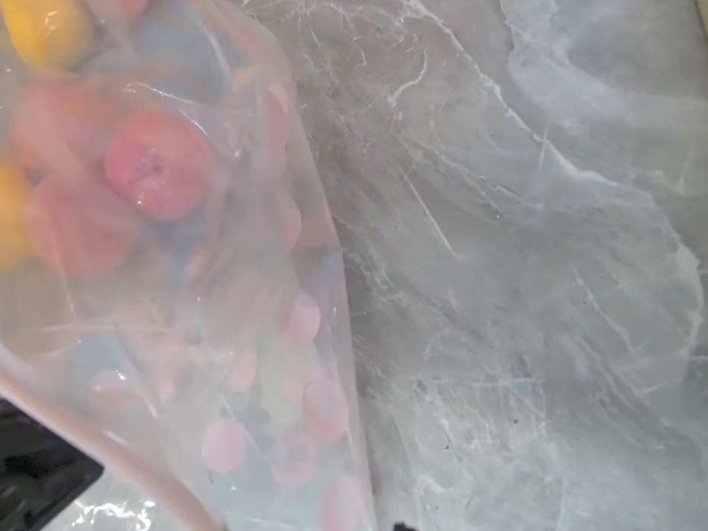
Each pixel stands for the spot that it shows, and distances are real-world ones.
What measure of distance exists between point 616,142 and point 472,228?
88mm

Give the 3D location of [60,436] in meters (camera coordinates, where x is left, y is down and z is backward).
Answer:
(0.056, 0.030, -0.090)

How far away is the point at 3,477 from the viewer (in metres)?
0.086

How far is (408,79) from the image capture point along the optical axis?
12.75 inches

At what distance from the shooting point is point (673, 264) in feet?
0.865

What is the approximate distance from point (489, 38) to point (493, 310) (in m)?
0.162

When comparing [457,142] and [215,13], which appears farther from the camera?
[215,13]

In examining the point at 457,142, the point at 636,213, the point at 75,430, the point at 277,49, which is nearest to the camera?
the point at 75,430

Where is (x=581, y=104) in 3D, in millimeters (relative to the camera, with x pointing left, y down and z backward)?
(-127, -85, -298)

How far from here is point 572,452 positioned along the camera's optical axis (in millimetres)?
245

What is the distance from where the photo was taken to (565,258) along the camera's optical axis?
274mm

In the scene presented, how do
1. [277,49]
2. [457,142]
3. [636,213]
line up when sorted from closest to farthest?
[636,213] → [457,142] → [277,49]

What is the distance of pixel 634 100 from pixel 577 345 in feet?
0.439

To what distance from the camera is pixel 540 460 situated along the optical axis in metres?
0.246

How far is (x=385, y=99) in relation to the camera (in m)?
0.323

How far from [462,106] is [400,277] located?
4.18 inches

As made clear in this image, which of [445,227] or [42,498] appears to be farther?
[445,227]

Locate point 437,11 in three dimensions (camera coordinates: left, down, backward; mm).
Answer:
(-52, -154, -336)

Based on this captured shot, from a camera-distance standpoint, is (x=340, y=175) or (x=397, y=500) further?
(x=340, y=175)

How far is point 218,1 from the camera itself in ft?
1.230

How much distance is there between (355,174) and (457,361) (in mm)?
119

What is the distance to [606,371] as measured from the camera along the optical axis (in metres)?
0.253

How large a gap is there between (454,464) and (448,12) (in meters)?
0.257
